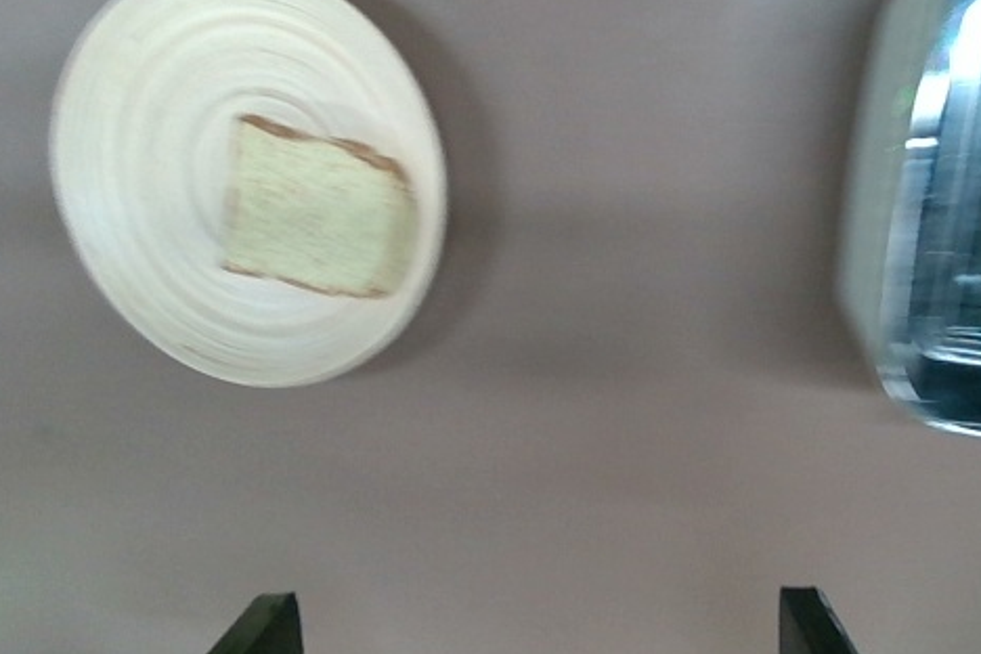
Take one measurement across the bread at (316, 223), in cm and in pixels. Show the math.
Real size ≈ 10.8 cm
Edges: (301, 285), (337, 141)
Size in pixels = √((337 − 301)² + (285 − 141)²) = 148 px
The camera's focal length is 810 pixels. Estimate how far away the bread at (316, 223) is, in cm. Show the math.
Distance from the camera = focal length × real size / size in pixels = 810 × 10.8 / 148 = 59.1 cm
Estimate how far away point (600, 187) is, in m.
0.578
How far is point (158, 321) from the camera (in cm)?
62.4
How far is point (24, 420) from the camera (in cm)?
71.6
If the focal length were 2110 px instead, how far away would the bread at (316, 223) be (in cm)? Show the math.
Distance from the camera = focal length × real size / size in pixels = 2110 × 10.8 / 148 = 154.0 cm
